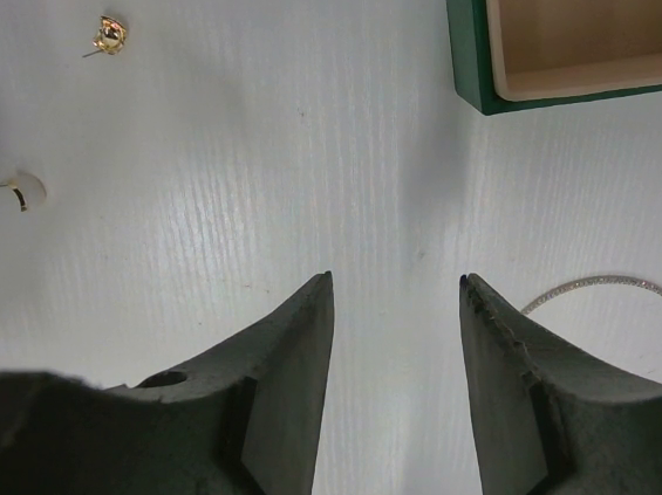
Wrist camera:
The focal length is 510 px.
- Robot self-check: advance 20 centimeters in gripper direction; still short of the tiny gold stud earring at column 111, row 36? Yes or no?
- No
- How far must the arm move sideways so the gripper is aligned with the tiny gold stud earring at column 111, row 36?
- Left 10.2 centimeters
